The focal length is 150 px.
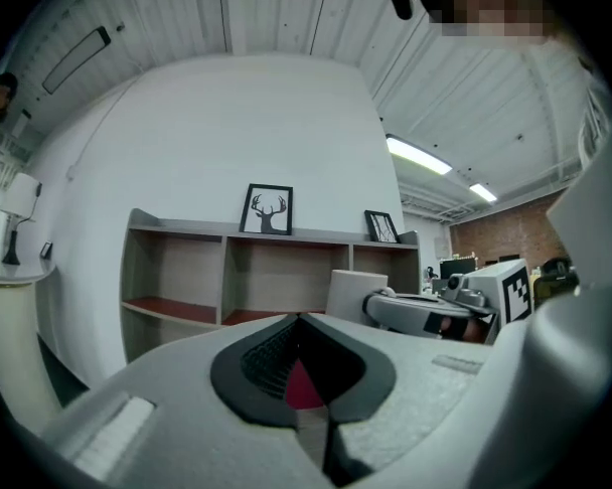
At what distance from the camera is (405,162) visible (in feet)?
6.842

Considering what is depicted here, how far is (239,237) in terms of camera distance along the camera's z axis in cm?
34.2

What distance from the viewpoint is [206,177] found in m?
0.460

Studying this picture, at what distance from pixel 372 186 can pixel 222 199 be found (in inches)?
23.11

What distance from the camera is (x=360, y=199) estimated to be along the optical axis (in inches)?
22.27

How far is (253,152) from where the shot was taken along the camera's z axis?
0.510m

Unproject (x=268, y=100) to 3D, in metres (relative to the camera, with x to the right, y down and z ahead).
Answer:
(-0.186, -0.731, 0.573)

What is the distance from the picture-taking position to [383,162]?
0.633m

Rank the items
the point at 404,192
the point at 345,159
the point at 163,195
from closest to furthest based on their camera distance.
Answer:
the point at 163,195
the point at 345,159
the point at 404,192

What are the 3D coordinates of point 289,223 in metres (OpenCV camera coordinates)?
(-0.049, -0.062, 0.447)

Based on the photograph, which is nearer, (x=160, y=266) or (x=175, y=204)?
(x=160, y=266)

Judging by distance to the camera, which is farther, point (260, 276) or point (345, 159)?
point (345, 159)

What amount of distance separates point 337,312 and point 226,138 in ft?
2.333

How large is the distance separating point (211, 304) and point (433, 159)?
94.11 inches

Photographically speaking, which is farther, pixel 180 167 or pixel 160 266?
pixel 180 167

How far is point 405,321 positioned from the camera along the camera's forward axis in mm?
118

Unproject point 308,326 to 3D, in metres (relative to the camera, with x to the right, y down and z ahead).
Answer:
(0.002, 0.054, 0.093)

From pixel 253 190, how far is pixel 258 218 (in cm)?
11.6

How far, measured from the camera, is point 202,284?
1.321 ft

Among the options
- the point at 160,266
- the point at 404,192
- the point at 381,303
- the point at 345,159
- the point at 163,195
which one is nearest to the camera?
the point at 381,303

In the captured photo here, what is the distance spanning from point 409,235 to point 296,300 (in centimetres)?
43.2

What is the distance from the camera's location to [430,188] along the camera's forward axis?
2.665 metres

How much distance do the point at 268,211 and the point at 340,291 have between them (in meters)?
0.352
